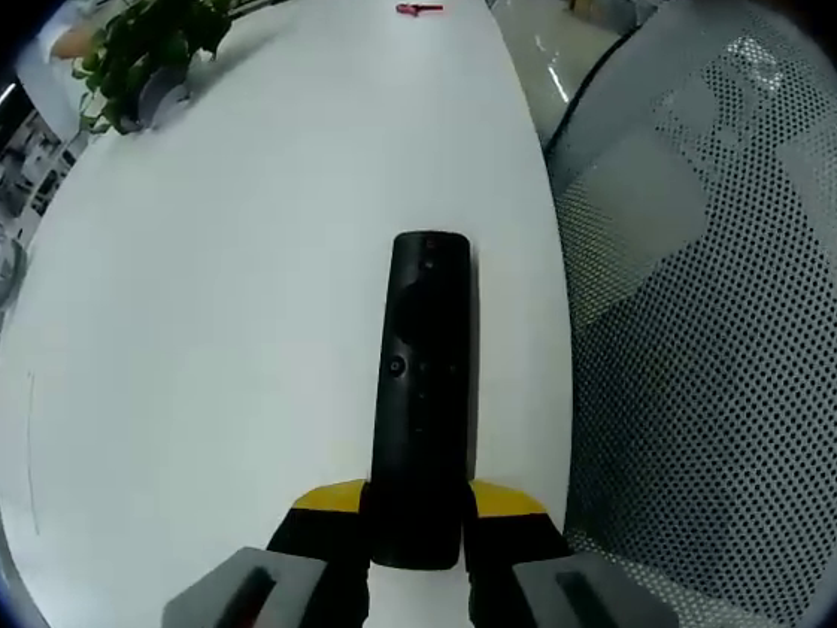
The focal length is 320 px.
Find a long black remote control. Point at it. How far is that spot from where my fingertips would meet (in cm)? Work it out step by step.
Where the fingertips would meet: pixel (414, 446), depth ≈ 12.4 cm
Long black remote control: pixel (415, 497), depth ≈ 9.9 cm
Forward = object depth - fingertip depth = 9.9 - 12.4 = -2.5 cm
Right of the fingertips ≈ 0.1 cm
Down from the fingertips ≈ 1.0 cm
Total distance = sqrt(forward^2 + right^2 + down^2) = sqrt((-2.5)^2 + 0.1^2 + 1.0^2) = 2.7 cm
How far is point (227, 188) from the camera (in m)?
0.19
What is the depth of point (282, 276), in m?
0.16
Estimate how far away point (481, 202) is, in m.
0.17
